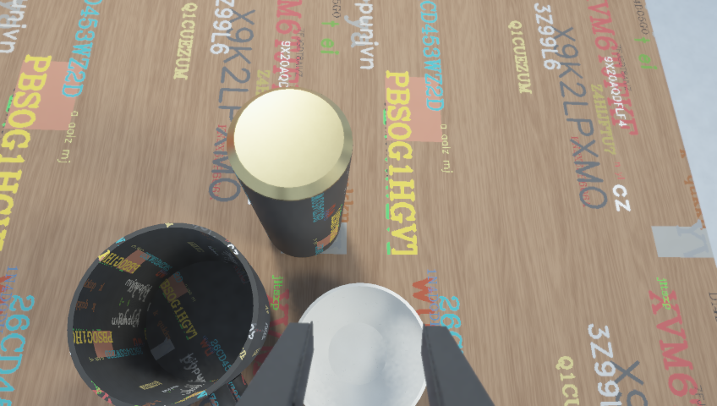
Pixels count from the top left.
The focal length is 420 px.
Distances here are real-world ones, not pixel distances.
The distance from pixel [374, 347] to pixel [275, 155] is 6 inches.
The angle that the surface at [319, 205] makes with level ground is 90°.
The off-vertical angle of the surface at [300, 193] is 45°.
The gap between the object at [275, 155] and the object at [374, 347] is 1 inch.
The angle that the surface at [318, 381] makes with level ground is 44°.
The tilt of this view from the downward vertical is 19°.
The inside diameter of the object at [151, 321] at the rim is 3 inches.
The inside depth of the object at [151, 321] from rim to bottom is 3 inches.
